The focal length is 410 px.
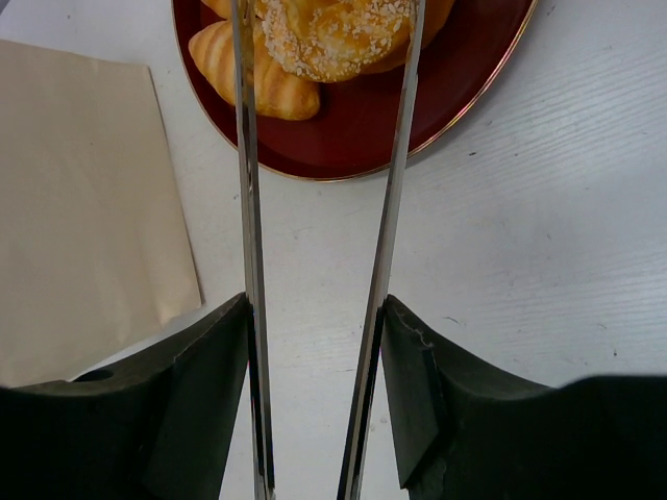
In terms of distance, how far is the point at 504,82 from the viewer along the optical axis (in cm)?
25.8

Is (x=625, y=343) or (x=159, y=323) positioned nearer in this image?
(x=625, y=343)

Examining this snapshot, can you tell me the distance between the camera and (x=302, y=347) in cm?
39.0

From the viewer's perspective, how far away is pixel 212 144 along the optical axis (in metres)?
0.398

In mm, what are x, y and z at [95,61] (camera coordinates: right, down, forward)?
(-219, -178, 370)

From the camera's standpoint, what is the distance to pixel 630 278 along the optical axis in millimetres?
245

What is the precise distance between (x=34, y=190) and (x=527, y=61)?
35.6 centimetres

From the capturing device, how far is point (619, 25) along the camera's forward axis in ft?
0.734

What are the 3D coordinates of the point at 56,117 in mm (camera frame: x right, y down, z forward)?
(-226, -113, 328)

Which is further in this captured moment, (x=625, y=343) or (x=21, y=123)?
(x=21, y=123)

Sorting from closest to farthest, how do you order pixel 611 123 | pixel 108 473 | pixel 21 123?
pixel 108 473 < pixel 611 123 < pixel 21 123

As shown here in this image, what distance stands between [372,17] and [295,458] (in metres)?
0.406

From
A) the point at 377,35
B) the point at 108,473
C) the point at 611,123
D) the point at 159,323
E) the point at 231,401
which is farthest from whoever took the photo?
the point at 159,323

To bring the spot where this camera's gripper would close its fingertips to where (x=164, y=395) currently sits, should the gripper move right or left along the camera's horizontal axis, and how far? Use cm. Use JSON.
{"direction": "left", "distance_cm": 2.4}

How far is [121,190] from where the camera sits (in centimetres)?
36.2

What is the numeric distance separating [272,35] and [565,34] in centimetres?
17.2

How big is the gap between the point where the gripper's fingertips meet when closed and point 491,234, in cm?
17.8

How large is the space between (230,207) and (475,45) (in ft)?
0.838

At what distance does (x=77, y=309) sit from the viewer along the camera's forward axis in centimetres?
32.3

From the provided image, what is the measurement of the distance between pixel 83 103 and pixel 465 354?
39.0 cm

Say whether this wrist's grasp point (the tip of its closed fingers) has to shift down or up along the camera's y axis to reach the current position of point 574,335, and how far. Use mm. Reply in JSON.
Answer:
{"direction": "down", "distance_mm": 36}

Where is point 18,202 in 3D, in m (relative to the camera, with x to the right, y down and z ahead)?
(-0.230, -0.039, 0.294)

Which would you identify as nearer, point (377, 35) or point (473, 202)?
point (377, 35)

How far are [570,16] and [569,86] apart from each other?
0.039 m

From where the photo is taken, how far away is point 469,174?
0.281 metres

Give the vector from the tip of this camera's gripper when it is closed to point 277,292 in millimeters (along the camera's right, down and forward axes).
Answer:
(-48, 18, 244)

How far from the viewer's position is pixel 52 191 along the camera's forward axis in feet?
1.027
